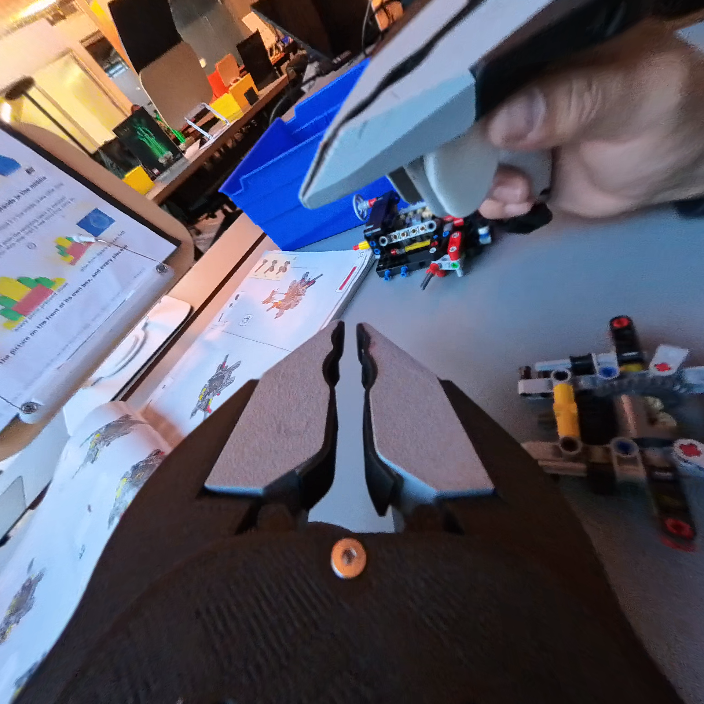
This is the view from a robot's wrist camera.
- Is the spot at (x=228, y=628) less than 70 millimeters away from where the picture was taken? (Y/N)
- Y
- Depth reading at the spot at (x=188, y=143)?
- 1764 millimeters
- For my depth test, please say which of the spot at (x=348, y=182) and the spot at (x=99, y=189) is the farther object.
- The spot at (x=99, y=189)
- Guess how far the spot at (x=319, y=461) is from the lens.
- 70 millimeters
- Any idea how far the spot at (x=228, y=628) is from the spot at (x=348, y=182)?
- 122 millimeters
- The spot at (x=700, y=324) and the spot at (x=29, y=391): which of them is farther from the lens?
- The spot at (x=29, y=391)
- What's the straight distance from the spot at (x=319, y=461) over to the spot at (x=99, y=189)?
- 476 millimeters
